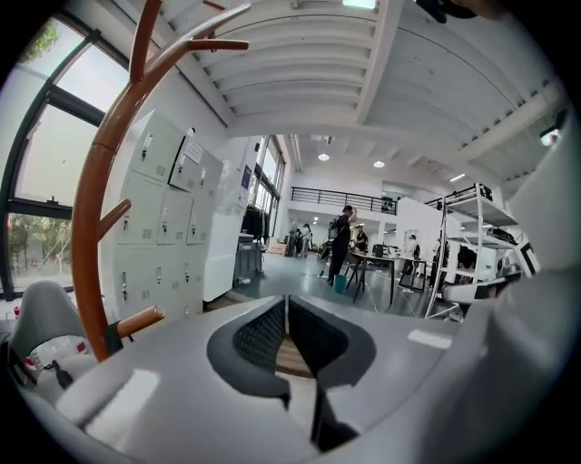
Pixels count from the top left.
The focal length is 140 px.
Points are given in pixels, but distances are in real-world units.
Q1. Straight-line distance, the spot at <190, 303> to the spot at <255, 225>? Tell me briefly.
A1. roughly 2.14 m

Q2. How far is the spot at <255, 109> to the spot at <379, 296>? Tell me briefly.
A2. Roughly 3.87 m.

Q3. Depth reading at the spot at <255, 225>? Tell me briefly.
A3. Roughly 3.07 m.

